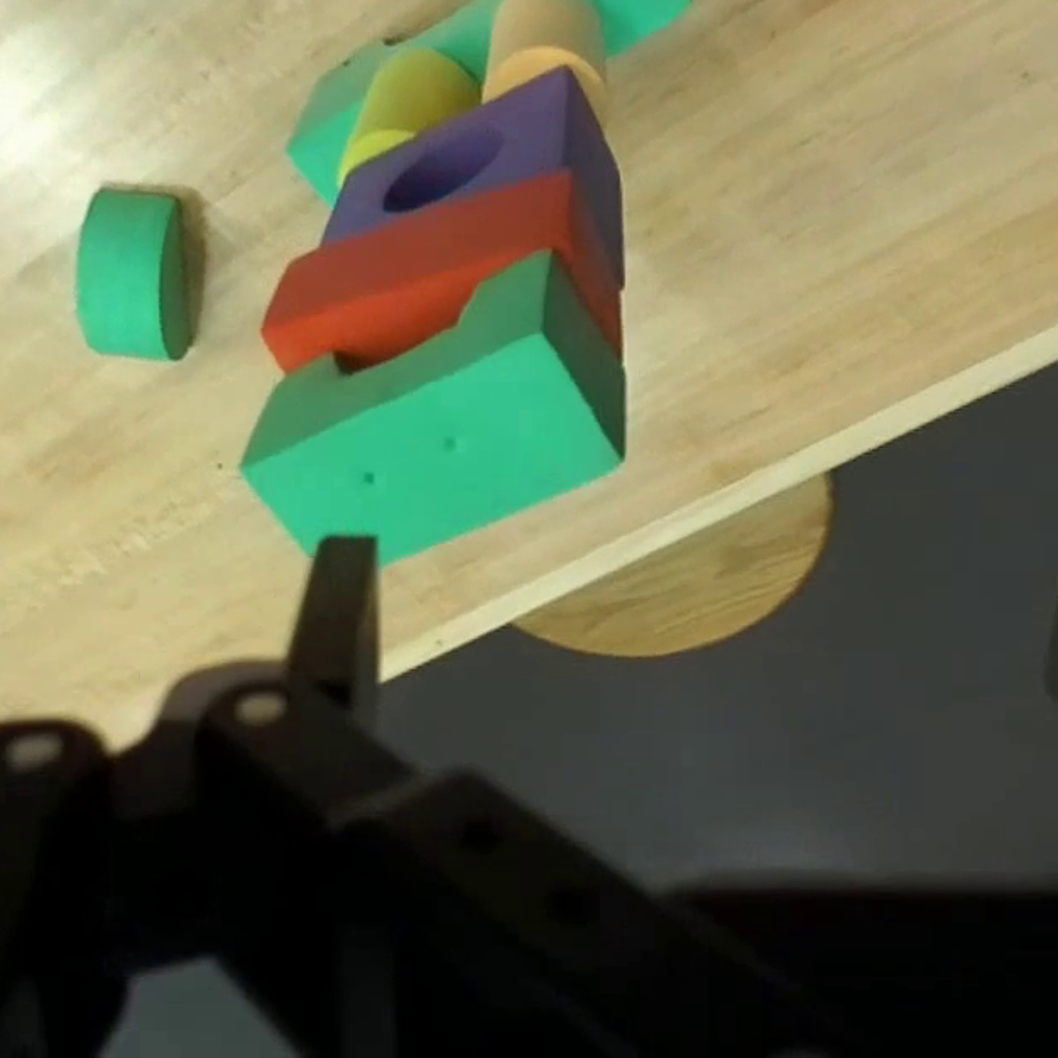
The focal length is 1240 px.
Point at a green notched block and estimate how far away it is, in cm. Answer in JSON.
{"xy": [413, 447], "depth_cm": 25.7}
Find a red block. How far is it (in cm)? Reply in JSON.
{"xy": [367, 294], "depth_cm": 28.1}
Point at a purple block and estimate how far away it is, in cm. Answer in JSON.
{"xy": [518, 139], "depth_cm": 32.9}
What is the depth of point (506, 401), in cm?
24.9
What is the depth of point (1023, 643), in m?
2.057
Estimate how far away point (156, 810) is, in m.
0.108
